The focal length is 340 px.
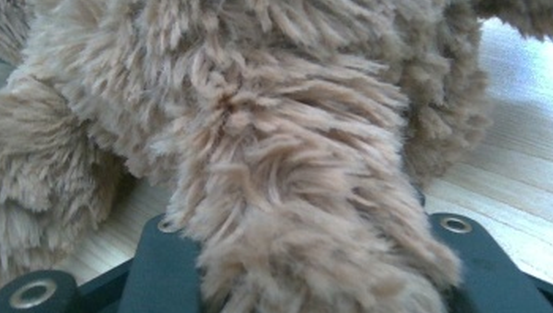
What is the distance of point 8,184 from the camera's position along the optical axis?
0.099 metres

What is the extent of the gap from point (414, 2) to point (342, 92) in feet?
0.088

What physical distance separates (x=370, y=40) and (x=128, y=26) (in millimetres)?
55

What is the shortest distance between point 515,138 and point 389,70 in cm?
8.1

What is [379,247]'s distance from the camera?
0.207ft

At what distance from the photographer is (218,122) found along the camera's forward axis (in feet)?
0.238

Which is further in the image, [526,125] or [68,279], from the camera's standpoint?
[526,125]

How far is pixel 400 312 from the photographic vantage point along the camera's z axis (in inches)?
2.25

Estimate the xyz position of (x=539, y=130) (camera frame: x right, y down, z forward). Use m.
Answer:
(0.097, -0.010, 0.130)

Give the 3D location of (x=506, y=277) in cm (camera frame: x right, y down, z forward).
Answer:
(4.1, 2.2, 6.3)

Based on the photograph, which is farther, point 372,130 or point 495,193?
point 495,193

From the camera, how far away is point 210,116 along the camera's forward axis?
0.239 ft

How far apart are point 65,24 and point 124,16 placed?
0.020m

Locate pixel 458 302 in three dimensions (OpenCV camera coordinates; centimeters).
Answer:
(3.2, 2.5, 6.1)

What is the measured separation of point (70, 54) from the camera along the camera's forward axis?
8.6 cm

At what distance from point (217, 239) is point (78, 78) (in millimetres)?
58

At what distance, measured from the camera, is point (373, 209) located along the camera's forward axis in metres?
0.066

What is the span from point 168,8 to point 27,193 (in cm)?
7.5

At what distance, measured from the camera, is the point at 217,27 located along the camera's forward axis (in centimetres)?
7.2

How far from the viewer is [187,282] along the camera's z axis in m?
0.061
